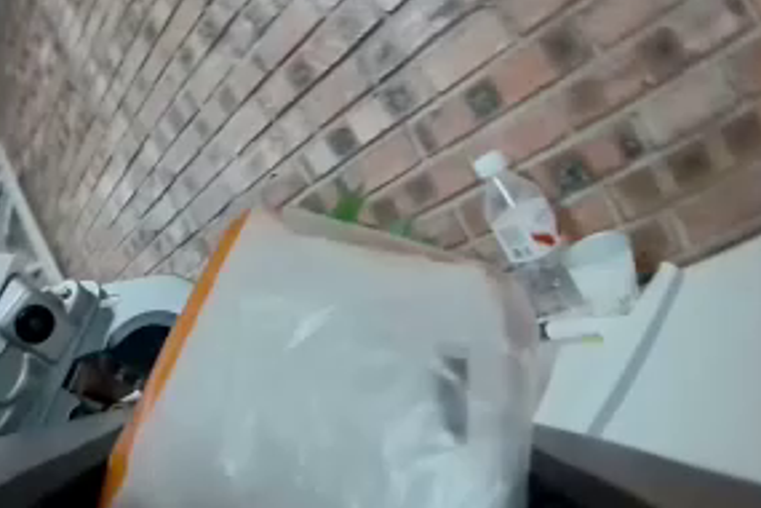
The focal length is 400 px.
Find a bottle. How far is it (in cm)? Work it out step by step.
Position in the image: (519, 212)
Edge pixels: (489, 154), (540, 257)
Span in pixels = √((540 - 489)² + (257 - 154)²) = 115 px
Actual span ≈ 12.7 cm
Depth = focal length · actual span / span in pixels = 400 · 12.7 / 115 = 44.2 cm
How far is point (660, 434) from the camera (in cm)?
22.3
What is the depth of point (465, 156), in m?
0.495
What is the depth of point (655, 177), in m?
0.376
